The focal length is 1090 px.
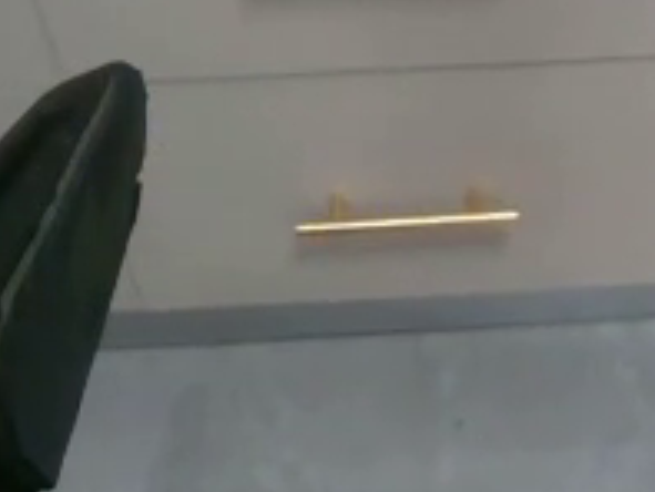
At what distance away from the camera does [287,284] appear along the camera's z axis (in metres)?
0.741

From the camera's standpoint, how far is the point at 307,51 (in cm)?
58.9

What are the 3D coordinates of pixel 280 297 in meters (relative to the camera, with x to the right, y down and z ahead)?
(-0.029, 0.033, 0.753)

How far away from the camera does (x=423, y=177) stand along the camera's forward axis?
65.8 cm

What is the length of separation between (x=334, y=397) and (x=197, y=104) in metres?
0.273

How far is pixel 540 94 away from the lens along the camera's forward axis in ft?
1.975

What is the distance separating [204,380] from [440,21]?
1.214ft

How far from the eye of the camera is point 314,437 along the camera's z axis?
79.0 cm

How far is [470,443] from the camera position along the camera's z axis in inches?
30.13

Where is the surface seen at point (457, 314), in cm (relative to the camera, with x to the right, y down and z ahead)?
(9.8, 5.0, 81.3)

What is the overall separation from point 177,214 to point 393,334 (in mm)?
213

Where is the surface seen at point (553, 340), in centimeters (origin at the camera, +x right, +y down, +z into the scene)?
(16.8, 7.0, 80.2)

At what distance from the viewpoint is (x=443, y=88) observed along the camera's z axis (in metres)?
0.601

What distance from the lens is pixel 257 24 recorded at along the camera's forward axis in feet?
1.895

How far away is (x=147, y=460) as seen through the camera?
2.630ft

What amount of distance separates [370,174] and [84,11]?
18.9 centimetres
